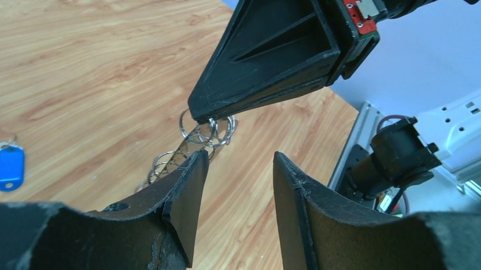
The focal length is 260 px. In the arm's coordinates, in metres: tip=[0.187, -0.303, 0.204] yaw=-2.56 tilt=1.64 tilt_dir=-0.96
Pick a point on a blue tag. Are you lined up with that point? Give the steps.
Blue tag: pixel (8, 179)
Where the gripper would land if lowered straight down: (166, 257)
Gap right in the picture ≈ -0.168 m
Gap up in the picture ≈ 0.048 m
Picture right, in the arm's axes = (cos(yaw), sin(yaw)) = (cos(-2.56), sin(-2.56)) = (-0.836, -0.549)
Picture up, in the arm's axes = (-sin(yaw), cos(yaw)) = (0.549, -0.836)
Move = gap right × picture right + gap up × picture up = -0.168 × (-0.836, -0.549) + 0.048 × (0.549, -0.836) = (0.167, 0.052) m
Target = tip + move = (0.187, -0.303) + (0.167, 0.052) = (0.354, -0.251) m
Distance to move = √(0.167² + 0.052²) = 0.175 m
Lined up (within 0.02 m)? 0.175 ≥ 0.02, so no
